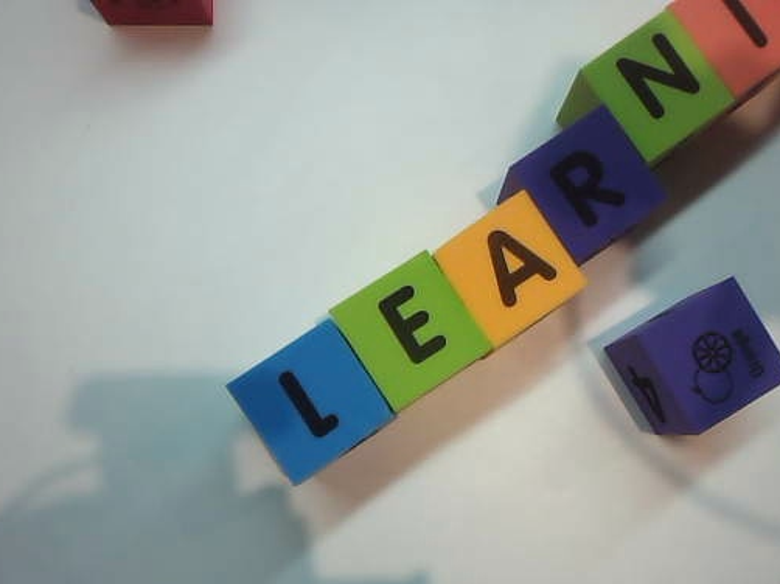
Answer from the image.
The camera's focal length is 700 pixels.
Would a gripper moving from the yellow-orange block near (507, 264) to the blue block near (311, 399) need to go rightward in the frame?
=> No.
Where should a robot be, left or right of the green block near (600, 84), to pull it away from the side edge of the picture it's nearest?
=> Left.
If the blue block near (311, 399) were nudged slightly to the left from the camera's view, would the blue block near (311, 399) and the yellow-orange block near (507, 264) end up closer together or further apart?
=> Further apart.
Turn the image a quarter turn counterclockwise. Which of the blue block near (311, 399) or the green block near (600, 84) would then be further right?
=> The blue block.
